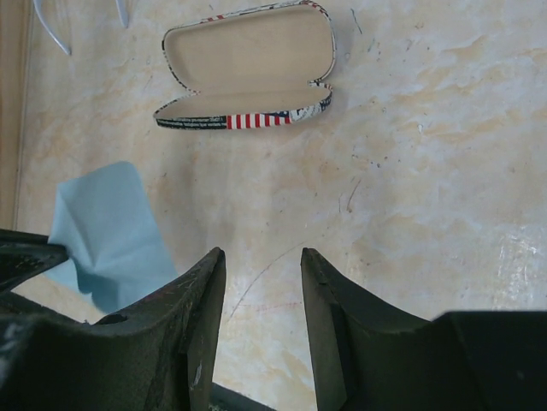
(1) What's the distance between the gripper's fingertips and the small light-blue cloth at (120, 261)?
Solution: 134 millimetres
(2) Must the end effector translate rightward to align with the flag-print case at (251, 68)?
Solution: nope
